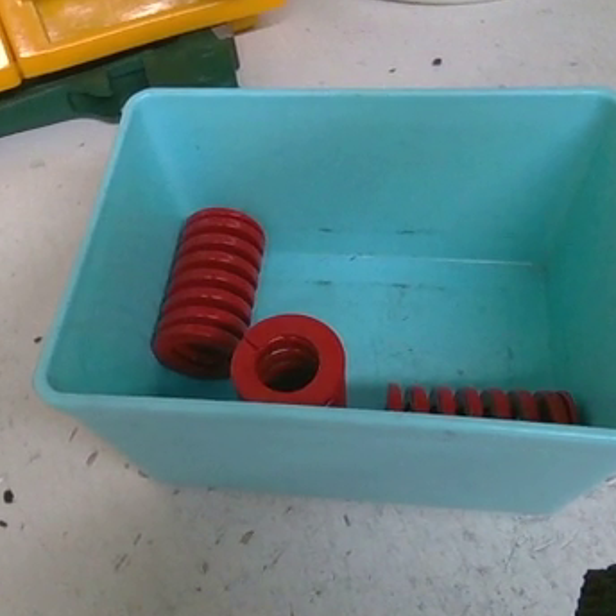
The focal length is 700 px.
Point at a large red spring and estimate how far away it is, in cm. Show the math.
Pixel: (206, 310)
Opposite edges: (189, 375), (232, 211)
Size in the image = √((232 - 189)² + (375 - 211)²) = 170 px
Real size ≈ 5.7 cm
Distance = focal length × real size / size in the image = 700 × 5.7 / 170 = 23.5 cm
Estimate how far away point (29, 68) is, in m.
0.290
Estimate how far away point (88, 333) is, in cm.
18.1
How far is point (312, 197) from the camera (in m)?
0.236
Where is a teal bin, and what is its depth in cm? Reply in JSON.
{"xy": [464, 230], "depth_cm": 23.7}
